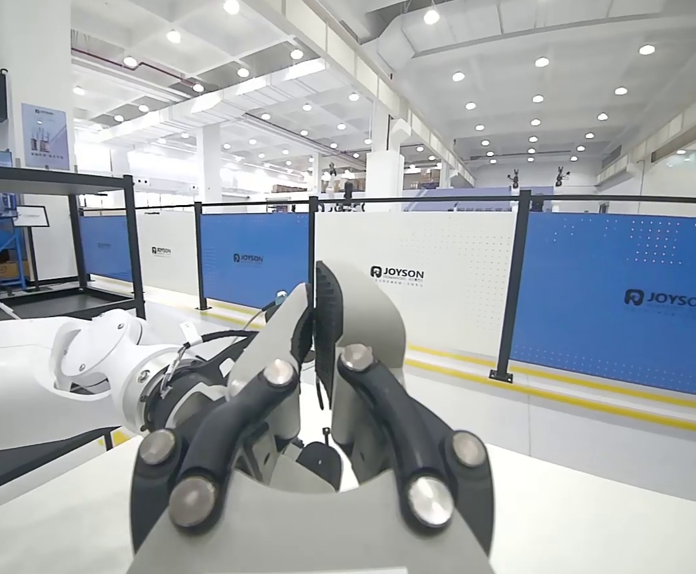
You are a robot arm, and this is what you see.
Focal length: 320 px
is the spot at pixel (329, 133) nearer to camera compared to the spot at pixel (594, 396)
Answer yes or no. No.
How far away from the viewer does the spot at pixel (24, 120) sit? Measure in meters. Approx. 2.10 meters.
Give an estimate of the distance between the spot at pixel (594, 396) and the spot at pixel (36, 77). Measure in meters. Approx. 4.40 meters.
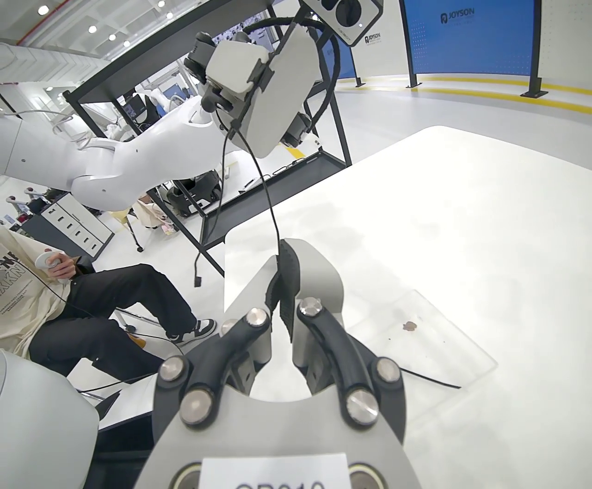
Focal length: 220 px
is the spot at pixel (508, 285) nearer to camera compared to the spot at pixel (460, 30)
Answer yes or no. Yes.
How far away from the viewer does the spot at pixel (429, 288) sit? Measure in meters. Approx. 0.27 meters.
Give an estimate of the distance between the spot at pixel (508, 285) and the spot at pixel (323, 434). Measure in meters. Approx. 0.29 meters.
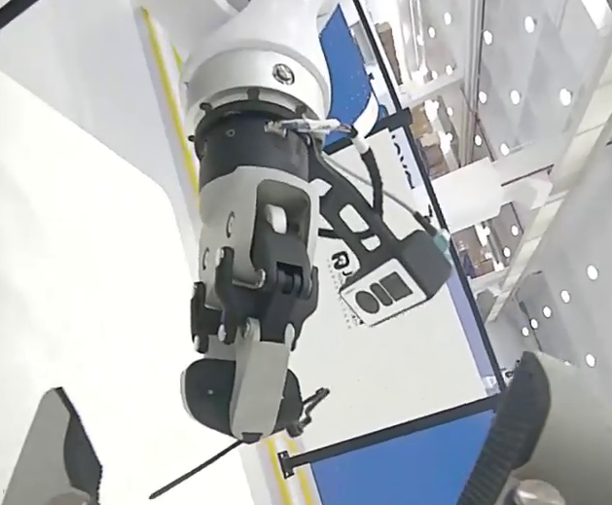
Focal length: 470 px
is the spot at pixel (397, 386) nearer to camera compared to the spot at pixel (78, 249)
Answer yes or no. No.
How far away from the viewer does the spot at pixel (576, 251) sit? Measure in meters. Approx. 5.98 meters.
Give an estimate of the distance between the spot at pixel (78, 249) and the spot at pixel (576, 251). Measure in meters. Approx. 6.58 meters.
